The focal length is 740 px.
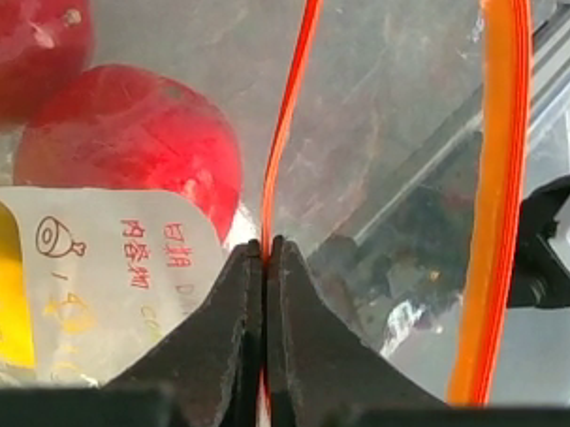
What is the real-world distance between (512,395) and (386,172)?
0.404 m

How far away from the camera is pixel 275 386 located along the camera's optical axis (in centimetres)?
8.4

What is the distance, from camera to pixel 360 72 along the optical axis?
19.99 inches

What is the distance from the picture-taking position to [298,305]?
0.367 feet

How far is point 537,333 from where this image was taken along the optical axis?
2.781 feet

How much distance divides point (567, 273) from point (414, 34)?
20.1 centimetres

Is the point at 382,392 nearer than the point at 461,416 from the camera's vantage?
No

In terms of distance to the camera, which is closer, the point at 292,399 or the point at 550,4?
the point at 292,399

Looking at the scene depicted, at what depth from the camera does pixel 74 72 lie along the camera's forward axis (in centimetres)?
25.7

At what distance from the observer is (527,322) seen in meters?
0.817

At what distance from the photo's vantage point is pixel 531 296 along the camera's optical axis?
1.656 ft

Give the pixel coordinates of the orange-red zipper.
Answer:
[292, 87]

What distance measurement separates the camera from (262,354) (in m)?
0.100

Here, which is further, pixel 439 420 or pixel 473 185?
pixel 473 185

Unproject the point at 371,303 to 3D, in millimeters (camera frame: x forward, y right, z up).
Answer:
(575, 66, -69)

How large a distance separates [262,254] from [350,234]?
40.9 cm

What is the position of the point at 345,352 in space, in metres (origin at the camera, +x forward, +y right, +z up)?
(0.095, 0.008, -0.017)

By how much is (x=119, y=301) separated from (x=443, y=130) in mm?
478
